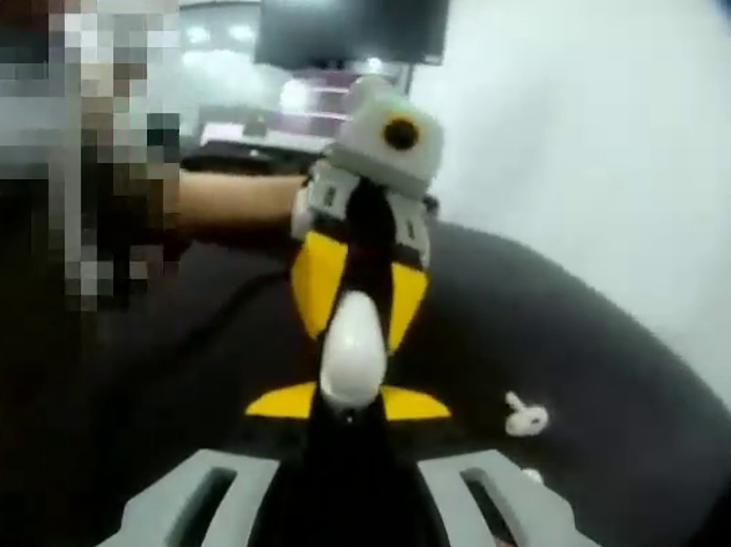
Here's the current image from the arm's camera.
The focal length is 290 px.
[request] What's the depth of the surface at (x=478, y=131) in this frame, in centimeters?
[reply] It's about 93.8 cm away.
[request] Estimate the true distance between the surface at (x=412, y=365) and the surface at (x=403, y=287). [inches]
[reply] Looks like 2.0 in.
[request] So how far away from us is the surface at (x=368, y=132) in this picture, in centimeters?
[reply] Somewhere near 17.1 cm.
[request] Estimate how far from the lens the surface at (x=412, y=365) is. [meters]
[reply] That's 0.159 m.
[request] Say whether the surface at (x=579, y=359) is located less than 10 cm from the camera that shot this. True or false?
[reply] False
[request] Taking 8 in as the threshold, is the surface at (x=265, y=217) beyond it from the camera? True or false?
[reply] True
